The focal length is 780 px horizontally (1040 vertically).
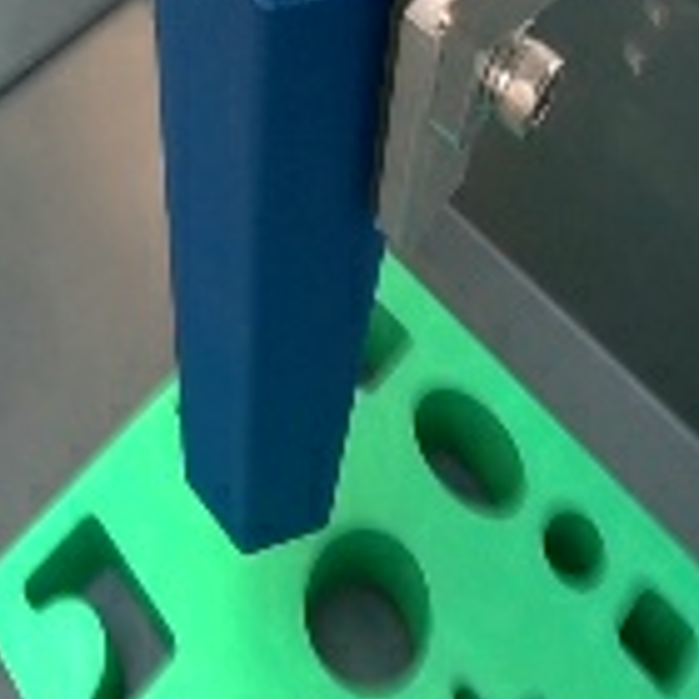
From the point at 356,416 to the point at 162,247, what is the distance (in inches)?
6.41

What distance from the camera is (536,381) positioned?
0.444 metres

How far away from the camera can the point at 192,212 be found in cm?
14.7

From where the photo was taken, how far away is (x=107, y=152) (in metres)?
0.486

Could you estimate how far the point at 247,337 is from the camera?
15.7cm

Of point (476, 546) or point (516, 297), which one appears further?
point (516, 297)

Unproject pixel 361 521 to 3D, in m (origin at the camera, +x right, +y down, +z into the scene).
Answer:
(0.004, 0.055, 0.348)

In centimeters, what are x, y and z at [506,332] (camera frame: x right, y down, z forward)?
(8.8, -0.8, 45.6)

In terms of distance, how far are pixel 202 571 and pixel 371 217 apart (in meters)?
0.220

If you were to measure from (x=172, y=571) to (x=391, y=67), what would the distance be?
0.253 m

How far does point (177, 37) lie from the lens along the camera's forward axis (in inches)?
4.78

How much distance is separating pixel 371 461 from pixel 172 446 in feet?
0.297

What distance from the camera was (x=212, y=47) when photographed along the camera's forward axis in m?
0.116

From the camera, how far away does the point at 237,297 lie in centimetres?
15.0

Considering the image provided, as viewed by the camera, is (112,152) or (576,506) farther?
(112,152)

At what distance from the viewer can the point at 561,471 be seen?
36.6cm

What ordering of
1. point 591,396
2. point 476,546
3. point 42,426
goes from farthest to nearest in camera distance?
point 591,396 > point 42,426 > point 476,546

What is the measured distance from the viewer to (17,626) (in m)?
0.316

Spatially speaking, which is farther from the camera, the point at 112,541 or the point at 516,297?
the point at 516,297

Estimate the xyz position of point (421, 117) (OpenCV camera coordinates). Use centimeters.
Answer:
(1.1, -2.6, 11.6)

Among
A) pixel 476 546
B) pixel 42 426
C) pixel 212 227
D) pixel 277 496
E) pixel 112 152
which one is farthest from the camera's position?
pixel 112 152

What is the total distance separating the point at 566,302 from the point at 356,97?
361 millimetres

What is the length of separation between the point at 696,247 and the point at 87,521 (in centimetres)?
30.3
